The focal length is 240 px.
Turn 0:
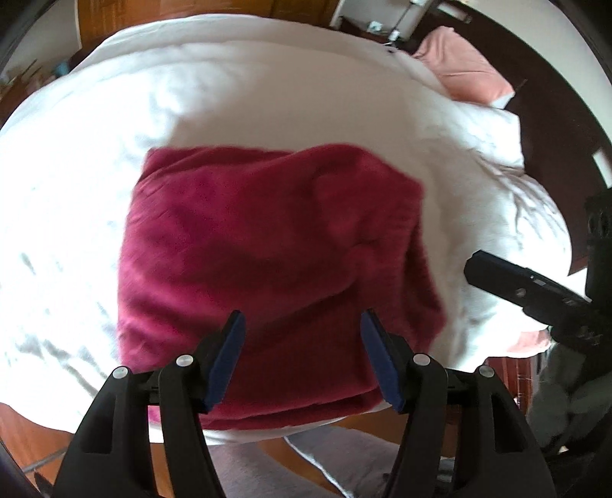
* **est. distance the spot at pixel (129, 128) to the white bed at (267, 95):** 0.229 m.
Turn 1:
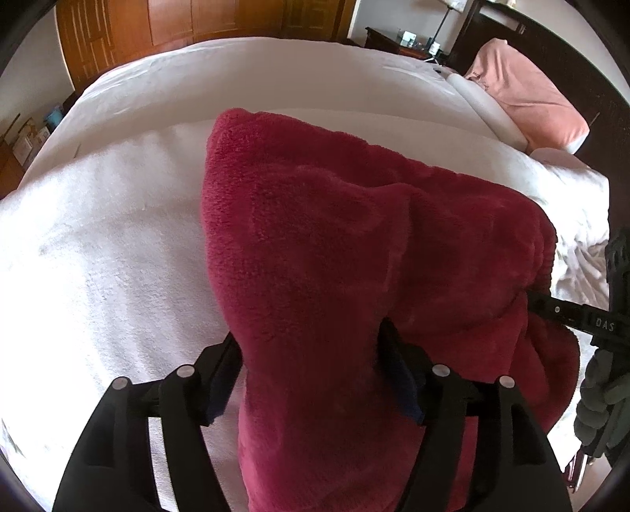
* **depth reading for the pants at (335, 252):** 0.091 m.
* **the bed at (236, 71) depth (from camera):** 0.549 m.
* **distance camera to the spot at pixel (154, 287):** 0.147 m.
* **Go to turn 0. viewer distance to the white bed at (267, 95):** 0.324 m.
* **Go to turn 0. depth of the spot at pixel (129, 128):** 0.248 m.
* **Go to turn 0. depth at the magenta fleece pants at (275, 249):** 0.167 m.
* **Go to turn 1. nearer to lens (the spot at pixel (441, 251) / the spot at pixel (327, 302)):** The spot at pixel (327, 302).
